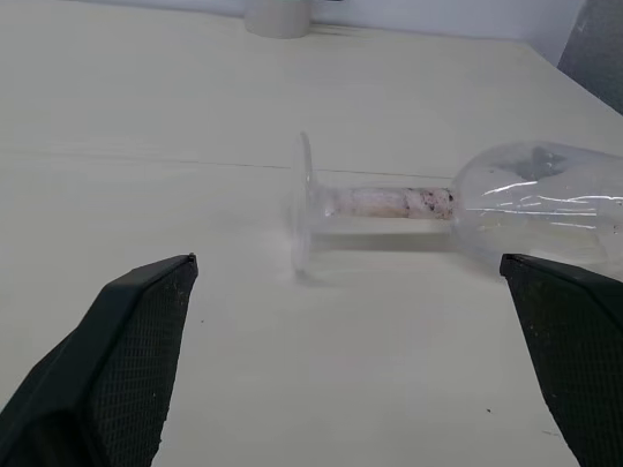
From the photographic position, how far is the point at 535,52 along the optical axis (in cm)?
66.6

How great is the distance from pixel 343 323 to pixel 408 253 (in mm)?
66

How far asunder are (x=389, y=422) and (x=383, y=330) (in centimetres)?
4.8

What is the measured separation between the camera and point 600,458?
71 mm

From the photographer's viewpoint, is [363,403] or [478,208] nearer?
[363,403]

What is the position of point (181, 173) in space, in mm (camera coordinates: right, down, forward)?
(-88, -40, 306)

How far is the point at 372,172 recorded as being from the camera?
0.336 meters

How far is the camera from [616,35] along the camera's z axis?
2.108 feet

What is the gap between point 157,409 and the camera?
77 mm

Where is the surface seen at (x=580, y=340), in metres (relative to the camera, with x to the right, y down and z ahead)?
(0.045, 0.018, 0.077)

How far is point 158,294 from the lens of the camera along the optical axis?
0.079 metres

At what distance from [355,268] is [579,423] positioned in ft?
0.579

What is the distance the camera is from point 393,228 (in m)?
0.277

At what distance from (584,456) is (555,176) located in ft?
0.674

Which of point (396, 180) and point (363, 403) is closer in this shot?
point (363, 403)

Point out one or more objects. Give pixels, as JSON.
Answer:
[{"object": "clear wine glass", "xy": [482, 210]}]

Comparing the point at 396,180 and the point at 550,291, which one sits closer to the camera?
the point at 550,291

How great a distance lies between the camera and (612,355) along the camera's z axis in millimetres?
69
